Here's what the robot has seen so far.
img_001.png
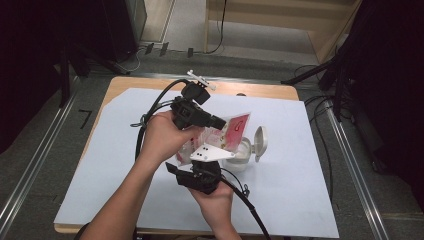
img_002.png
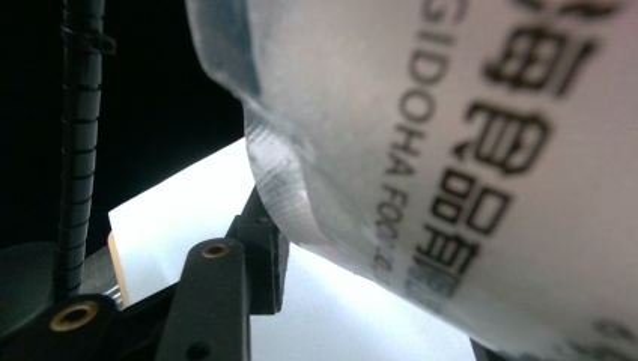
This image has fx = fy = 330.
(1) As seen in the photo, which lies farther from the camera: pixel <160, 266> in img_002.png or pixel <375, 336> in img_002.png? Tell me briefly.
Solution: It's pixel <160, 266> in img_002.png.
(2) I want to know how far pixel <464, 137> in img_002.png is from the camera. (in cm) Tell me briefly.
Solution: Approximately 4.0 cm.
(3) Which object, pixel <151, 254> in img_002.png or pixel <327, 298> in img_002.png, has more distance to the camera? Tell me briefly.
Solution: Pixel <151, 254> in img_002.png, I'd say.
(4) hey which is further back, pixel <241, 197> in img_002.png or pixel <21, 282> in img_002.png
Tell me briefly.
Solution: It's pixel <241, 197> in img_002.png.
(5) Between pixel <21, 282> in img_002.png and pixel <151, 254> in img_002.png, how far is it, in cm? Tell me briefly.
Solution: approx 10.8 cm
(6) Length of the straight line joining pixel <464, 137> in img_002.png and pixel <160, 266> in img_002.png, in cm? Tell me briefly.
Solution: 31.2 cm or so.
